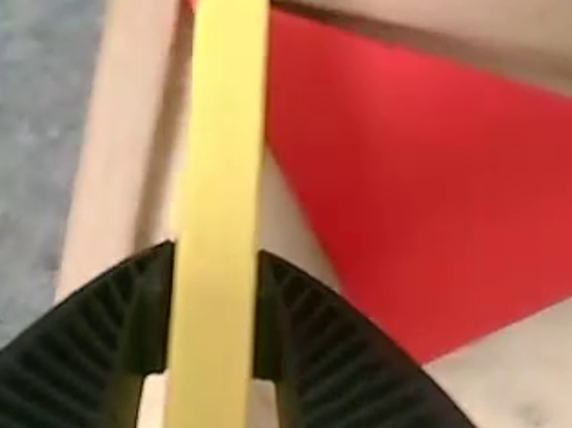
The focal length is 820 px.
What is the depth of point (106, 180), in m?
0.130
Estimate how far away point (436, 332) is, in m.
0.130
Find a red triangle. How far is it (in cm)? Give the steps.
Position in the image: (487, 180)
Endpoints: (466, 343), (544, 88)
Apparent size = √((544 - 466)² + (343 - 88)²) = 267 px
Physical size ≈ 4.1 cm
Depth = focal length · physical size / apparent size = 820 · 4.1 / 267 = 12.6 cm
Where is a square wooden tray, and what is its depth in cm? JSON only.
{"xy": [128, 109], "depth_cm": 12.7}
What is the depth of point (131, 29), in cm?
12.5
